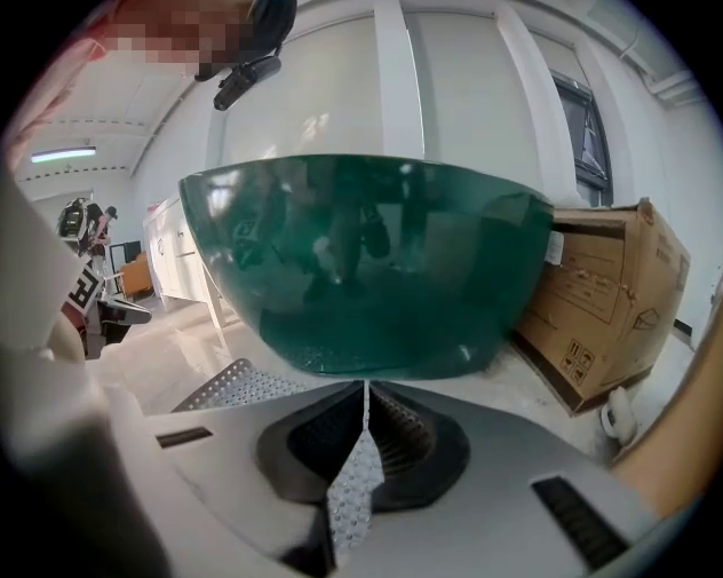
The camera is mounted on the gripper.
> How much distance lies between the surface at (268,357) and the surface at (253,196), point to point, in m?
It's about 0.558 metres.
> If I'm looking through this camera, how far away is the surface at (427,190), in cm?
Around 25.8 centimetres.
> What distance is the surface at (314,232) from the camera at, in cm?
30.4 centimetres.
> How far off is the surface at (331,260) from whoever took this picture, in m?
Around 0.322 metres.
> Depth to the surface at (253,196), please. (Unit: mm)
285 millimetres or so.
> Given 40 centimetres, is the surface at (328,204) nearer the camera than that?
yes
